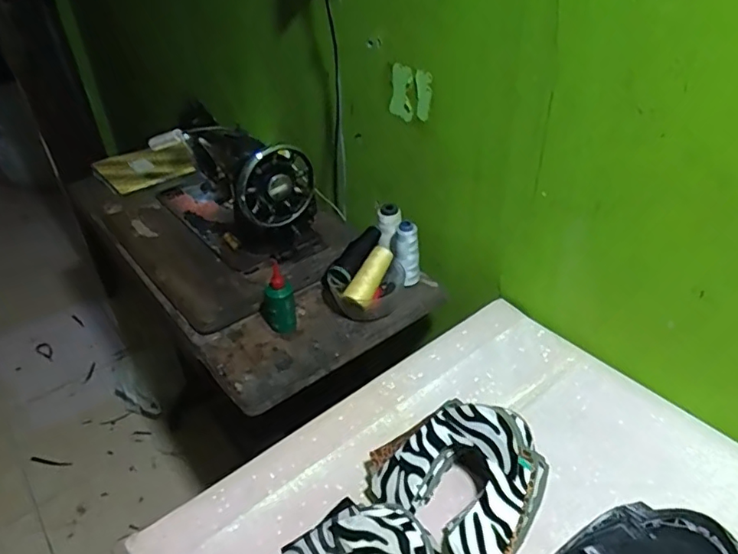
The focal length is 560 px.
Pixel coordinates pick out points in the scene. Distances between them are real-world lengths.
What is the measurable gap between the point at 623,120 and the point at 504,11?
0.651 feet

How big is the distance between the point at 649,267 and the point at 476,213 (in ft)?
0.922

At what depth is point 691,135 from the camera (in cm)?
56.1

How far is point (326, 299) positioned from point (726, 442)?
59.3 centimetres

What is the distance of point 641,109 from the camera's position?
59.1cm

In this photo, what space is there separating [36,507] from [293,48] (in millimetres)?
1324

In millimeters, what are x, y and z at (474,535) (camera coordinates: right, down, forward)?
(105, 257, 555)

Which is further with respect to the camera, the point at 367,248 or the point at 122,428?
the point at 122,428

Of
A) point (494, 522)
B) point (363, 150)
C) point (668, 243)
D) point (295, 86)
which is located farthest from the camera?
point (295, 86)

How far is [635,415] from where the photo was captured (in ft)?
2.358

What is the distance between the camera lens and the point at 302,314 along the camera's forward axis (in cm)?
90.9

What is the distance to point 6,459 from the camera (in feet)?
5.072

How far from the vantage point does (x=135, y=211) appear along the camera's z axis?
1.128m

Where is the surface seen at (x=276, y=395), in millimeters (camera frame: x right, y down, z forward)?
(-128, 165, 771)

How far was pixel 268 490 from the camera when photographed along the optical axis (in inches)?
25.16

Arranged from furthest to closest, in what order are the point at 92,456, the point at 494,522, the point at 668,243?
the point at 92,456 → the point at 668,243 → the point at 494,522

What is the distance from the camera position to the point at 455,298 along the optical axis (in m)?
0.952

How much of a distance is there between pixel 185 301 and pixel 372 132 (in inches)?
17.82

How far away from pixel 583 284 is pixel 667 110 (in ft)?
0.899

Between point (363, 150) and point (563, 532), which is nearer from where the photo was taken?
point (563, 532)

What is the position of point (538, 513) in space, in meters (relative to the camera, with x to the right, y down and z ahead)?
(0.182, 0.255, 0.599)

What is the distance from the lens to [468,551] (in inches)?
21.57

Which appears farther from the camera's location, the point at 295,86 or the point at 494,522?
the point at 295,86
